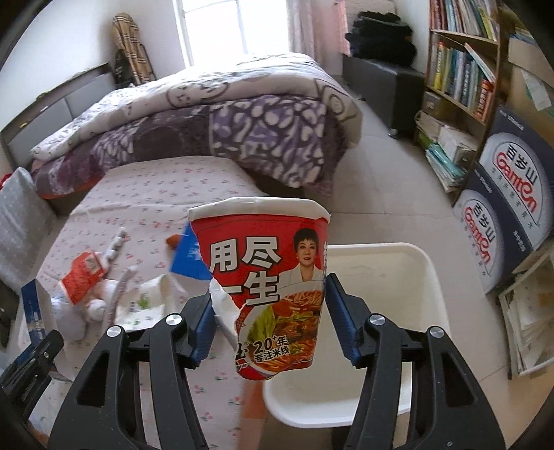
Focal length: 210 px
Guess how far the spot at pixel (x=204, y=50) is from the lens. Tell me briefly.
Roughly 175 centimetres from the viewpoint.
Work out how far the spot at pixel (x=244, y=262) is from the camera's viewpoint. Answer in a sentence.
It's roughly 8 centimetres from the lens.
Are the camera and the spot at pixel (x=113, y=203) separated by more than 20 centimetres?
Yes.
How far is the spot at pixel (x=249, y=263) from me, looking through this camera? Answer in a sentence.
The depth is 8 centimetres.
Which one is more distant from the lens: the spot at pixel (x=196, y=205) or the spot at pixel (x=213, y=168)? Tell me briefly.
Looks like the spot at pixel (x=213, y=168).
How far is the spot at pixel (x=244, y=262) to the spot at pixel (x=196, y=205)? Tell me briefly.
Somewhere around 30 centimetres.
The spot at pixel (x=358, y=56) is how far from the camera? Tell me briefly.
Depth: 110 centimetres.
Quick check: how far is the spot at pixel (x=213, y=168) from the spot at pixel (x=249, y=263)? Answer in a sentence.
I get 39 centimetres.
